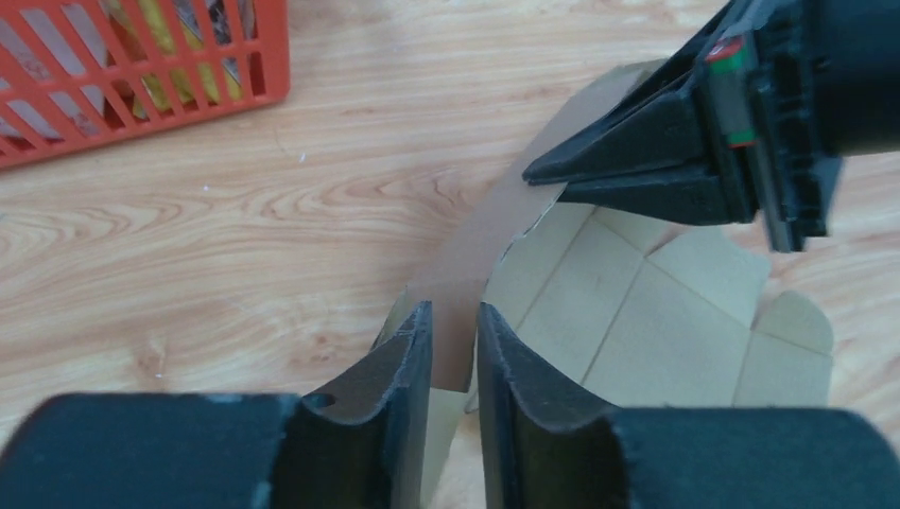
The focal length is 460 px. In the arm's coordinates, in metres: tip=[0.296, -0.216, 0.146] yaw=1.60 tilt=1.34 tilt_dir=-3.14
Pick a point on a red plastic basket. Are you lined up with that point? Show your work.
Red plastic basket: at (73, 84)
Where the gripper would land, going straight down: (448, 324)
Gap right in the picture ≈ -0.193 m
Gap up in the picture ≈ 0.133 m
Picture right, in the arm's axes = (cos(yaw), sin(yaw)) = (cos(1.60), sin(1.60)) = (-0.029, 1.000)
Picture up, in the arm's axes = (-sin(yaw), cos(yaw)) = (-1.000, -0.029)
Move = gap right × picture right + gap up × picture up = -0.193 × (-0.029, 1.000) + 0.133 × (-1.000, -0.029) = (-0.127, -0.197) m
New position = tip + move = (0.296, -0.216) + (-0.127, -0.197) = (0.169, -0.413) m
Length of the move = √((-0.127)² + (-0.197)²) = 0.234 m
Lined up (within 0.02 m)? 0.234 ≥ 0.02, so no
